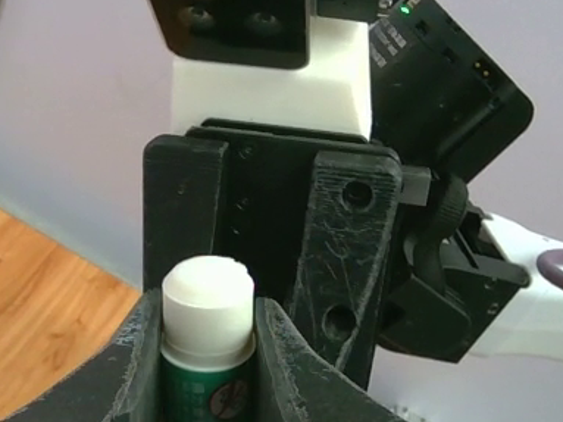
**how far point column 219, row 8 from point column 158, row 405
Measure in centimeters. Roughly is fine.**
10 centimeters

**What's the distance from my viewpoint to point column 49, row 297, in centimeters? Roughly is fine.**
72 centimeters

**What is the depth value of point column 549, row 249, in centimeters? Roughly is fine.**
34 centimeters

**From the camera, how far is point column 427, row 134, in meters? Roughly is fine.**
0.24 meters

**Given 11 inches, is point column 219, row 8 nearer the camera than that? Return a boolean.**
true

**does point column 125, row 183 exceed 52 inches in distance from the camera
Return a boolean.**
false

